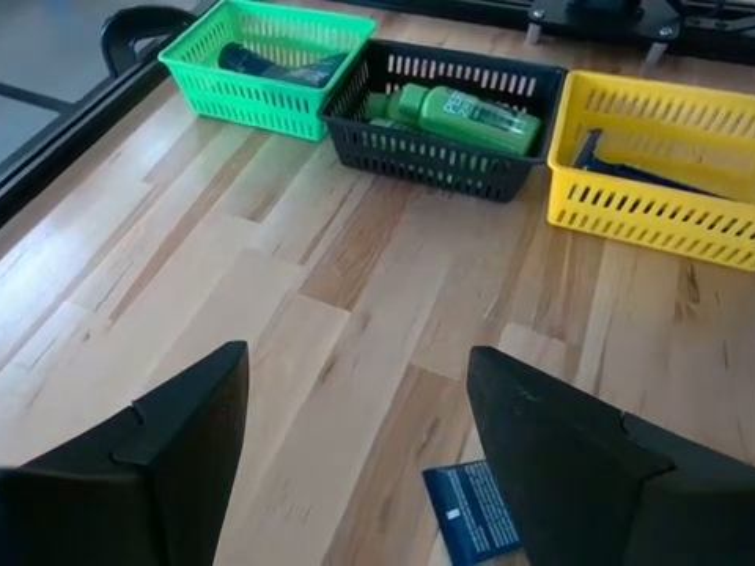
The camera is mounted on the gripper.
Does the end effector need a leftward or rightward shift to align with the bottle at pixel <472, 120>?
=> right
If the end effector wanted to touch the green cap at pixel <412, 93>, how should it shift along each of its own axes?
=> right 6.2 cm, up 6.2 cm, forward 30.6 cm
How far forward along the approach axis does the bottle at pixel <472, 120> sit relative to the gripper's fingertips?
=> about 27.7 cm
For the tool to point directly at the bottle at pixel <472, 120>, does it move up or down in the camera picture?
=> up
